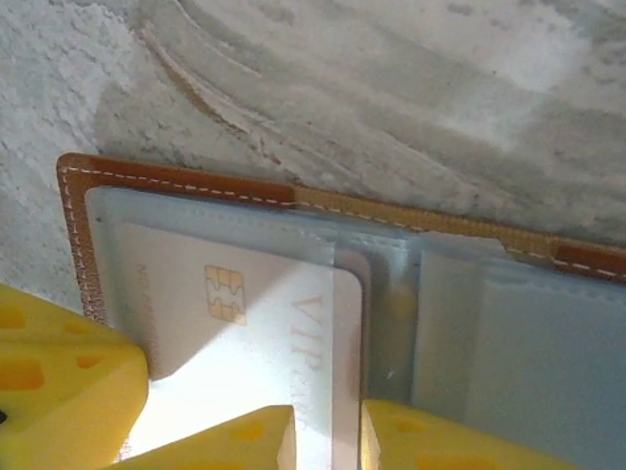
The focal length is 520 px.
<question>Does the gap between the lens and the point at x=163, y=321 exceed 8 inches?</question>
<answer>no</answer>
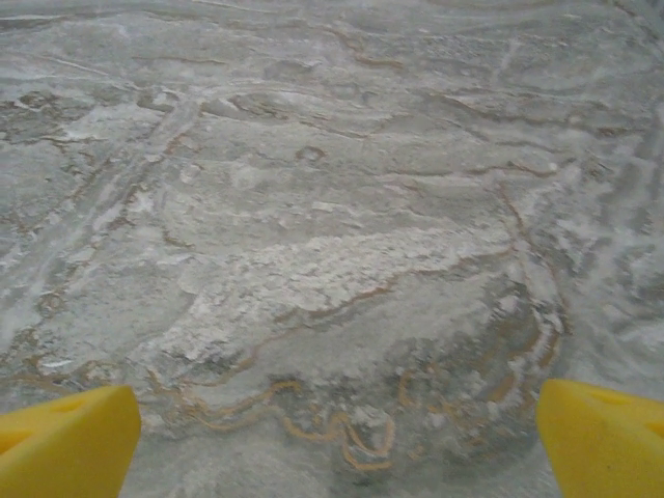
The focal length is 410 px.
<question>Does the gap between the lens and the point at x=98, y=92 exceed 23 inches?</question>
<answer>no</answer>
